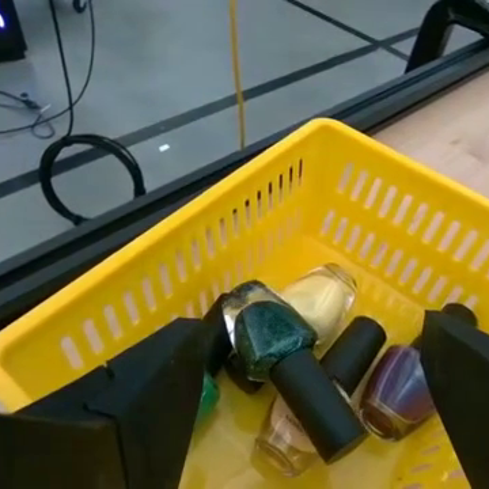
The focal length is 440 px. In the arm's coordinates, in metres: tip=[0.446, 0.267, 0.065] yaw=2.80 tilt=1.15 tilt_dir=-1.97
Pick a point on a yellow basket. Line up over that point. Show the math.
Yellow basket: pixel (429, 223)
Where the gripper would land: (295, 378)
Gap right in the image: about 0.056 m
Gap up in the image: about 0.067 m
Image right, in the arm's axes = (cos(yaw), sin(yaw)) = (cos(2.80), sin(2.80)) = (-0.942, 0.335)
Image up, in the arm's axes = (-sin(yaw), cos(yaw)) = (-0.335, -0.942)
Move = gap right * image right + gap up * image up = 0.056 * (-0.942, 0.335) + 0.067 * (-0.335, -0.942) = (-0.075, -0.044) m
Target = tip + move = (0.446, 0.267) + (-0.075, -0.044) = (0.371, 0.223) m
Length of the move = sqrt((-0.075)^2 + (-0.044)^2) = 0.087 m
Already lined up (within 0.02 m)? 0.087 >= 0.02, so no
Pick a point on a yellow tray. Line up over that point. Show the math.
Yellow tray: pixel (404, 204)
Where the gripper would land: (295, 378)
Gap right in the image: about 0.046 m
Gap up in the image: about 0.074 m
Image right, in the arm's axes = (cos(yaw), sin(yaw)) = (cos(2.80), sin(2.80)) = (-0.942, 0.335)
Image up, in the arm's axes = (-sin(yaw), cos(yaw)) = (-0.335, -0.942)
Move = gap right * image right + gap up * image up = 0.046 * (-0.942, 0.335) + 0.074 * (-0.335, -0.942) = (-0.068, -0.054) m
Target = tip + move = (0.446, 0.267) + (-0.068, -0.054) = (0.378, 0.213) m
Length of the move = sqrt((-0.068)^2 + (-0.054)^2) = 0.087 m
Already lined up (within 0.02 m)? 0.087 >= 0.02, so no
